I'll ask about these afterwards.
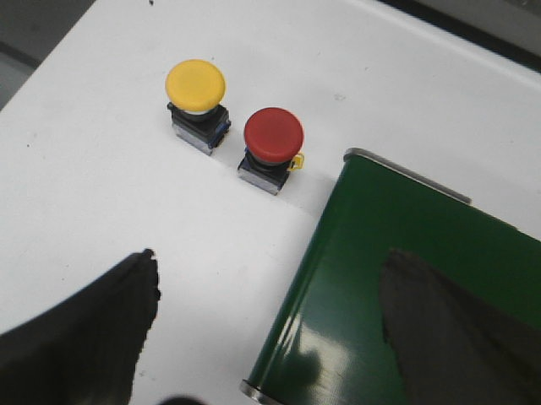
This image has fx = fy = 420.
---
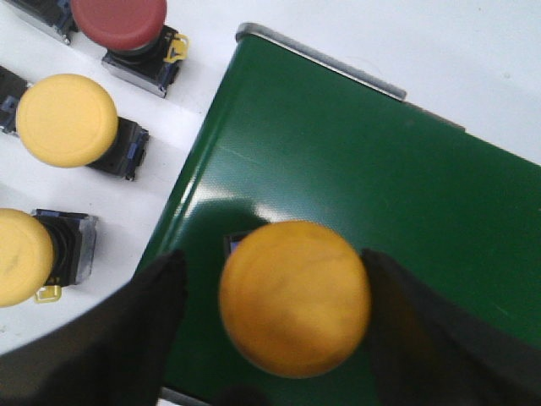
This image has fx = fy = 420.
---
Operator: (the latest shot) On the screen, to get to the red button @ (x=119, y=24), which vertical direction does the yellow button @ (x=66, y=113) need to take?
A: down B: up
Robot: B: up
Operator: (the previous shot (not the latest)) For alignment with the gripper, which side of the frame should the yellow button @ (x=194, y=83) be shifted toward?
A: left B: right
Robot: B: right
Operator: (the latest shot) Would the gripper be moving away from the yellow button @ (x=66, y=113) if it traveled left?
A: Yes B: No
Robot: B: No
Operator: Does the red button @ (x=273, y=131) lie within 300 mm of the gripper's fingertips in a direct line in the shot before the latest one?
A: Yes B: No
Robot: A: Yes
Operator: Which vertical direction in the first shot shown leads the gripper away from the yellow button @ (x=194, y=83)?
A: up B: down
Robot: B: down
